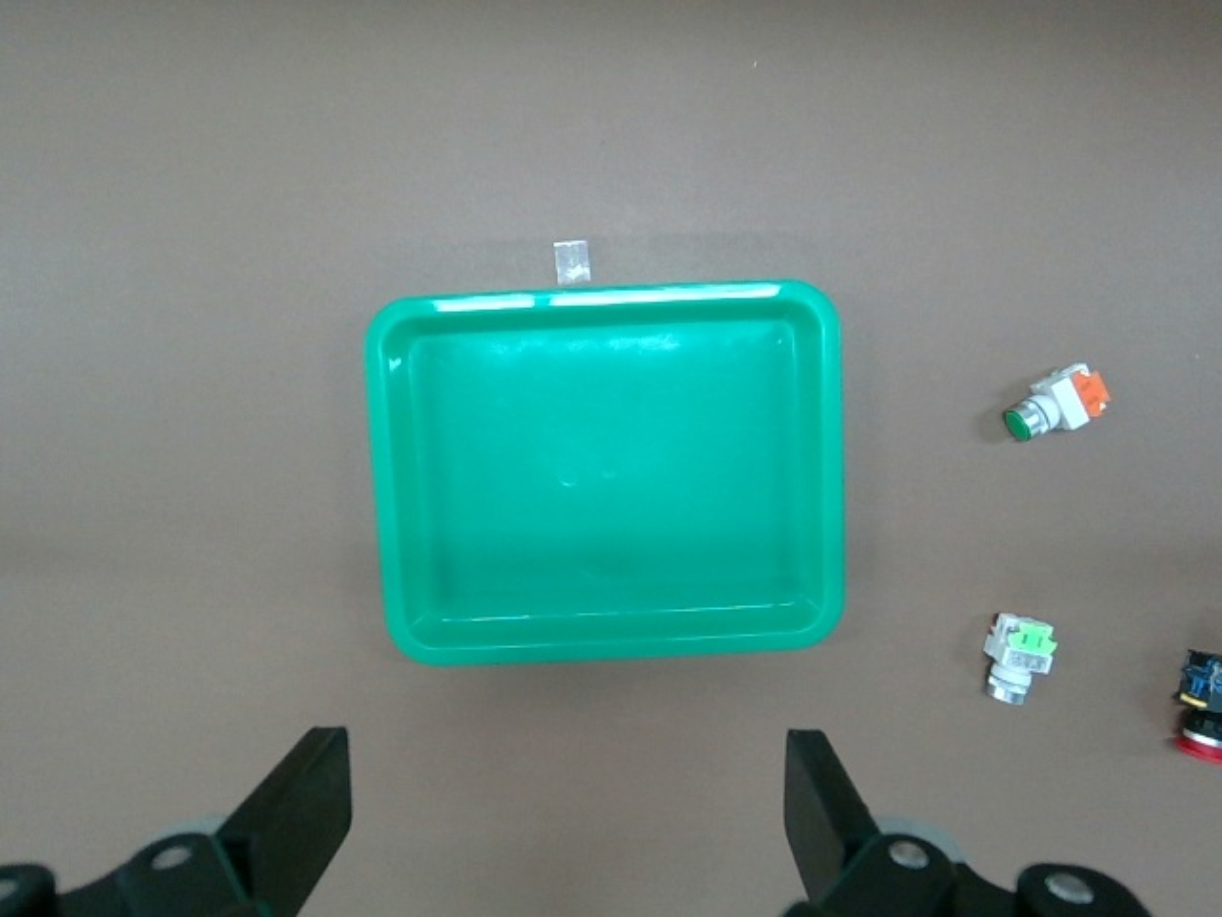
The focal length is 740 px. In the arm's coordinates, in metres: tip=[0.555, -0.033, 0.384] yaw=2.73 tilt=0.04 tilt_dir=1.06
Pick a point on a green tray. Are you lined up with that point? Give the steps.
Green tray: pixel (602, 480)
Where the gripper would land: (605, 485)
Error right in the image ≈ -0.002 m
Error up in the image ≈ 0.005 m
Image right, in the arm's axes = (cos(yaw), sin(yaw)) = (cos(2.73), sin(2.73)) = (-0.916, 0.400)
Image up, in the arm's axes = (-sin(yaw), cos(yaw)) = (-0.400, -0.916)
Move = error right × image right + error up × image up = -0.002 × (-0.916, 0.400) + 0.005 × (-0.400, -0.916) = (0.000, -0.005) m
New position = tip + move = (0.555, -0.033) + (0.000, -0.005) = (0.555, -0.038) m
Length of the move = √(0.000² + (-0.005)²) = 0.005 m
Lined up (within 0.02 m)? 0.005 < 0.02, so yes
